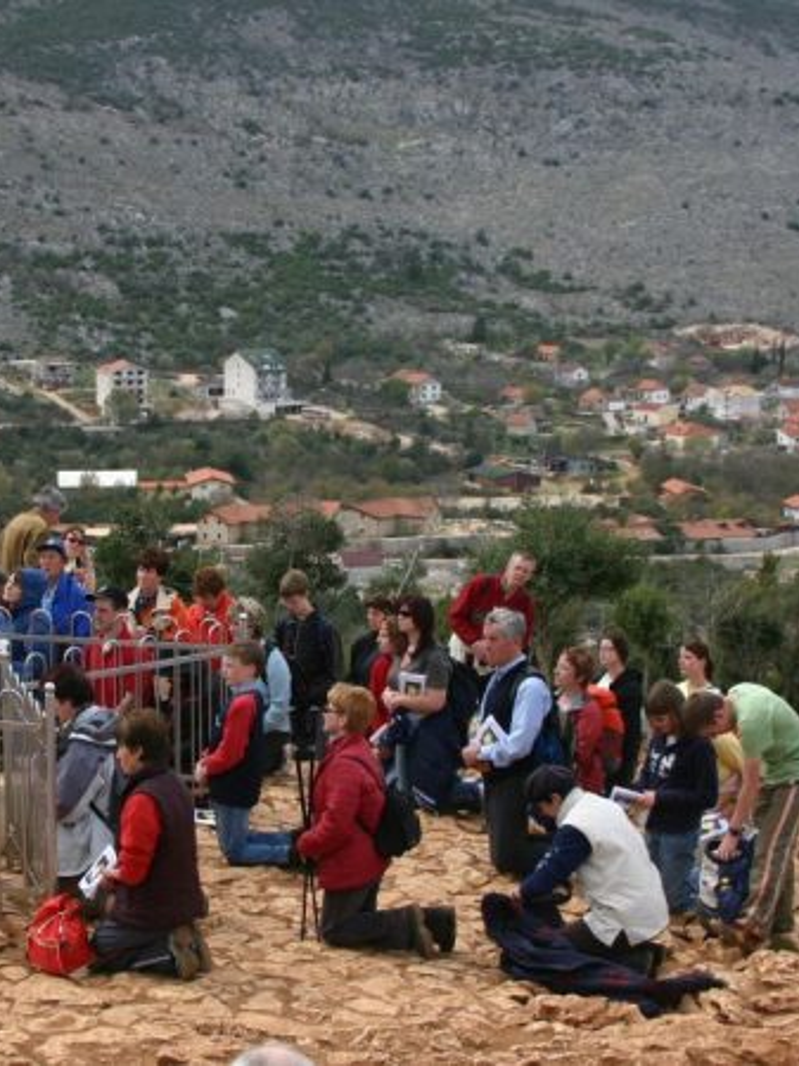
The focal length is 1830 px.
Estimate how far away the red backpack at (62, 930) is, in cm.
645.3
